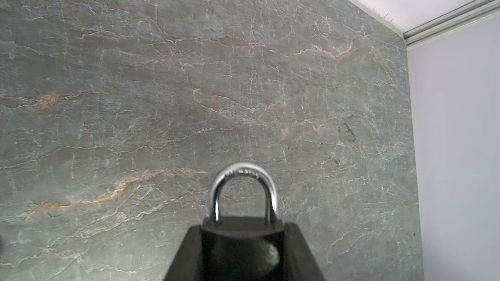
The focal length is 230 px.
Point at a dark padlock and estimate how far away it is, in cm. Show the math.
Position in the image: (241, 242)
Opposite edges: (202, 234), (283, 235)
Apparent size = √((283 − 202)² + (235 − 234)²) = 81 px
True size ≈ 3.0 cm
Depth = focal length × true size / apparent size = 230 × 3.0 / 81 = 8.5 cm
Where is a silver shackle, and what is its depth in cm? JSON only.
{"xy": [241, 168], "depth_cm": 9.0}
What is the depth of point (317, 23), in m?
0.470
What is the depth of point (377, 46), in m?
0.557
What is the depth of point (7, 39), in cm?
23.7
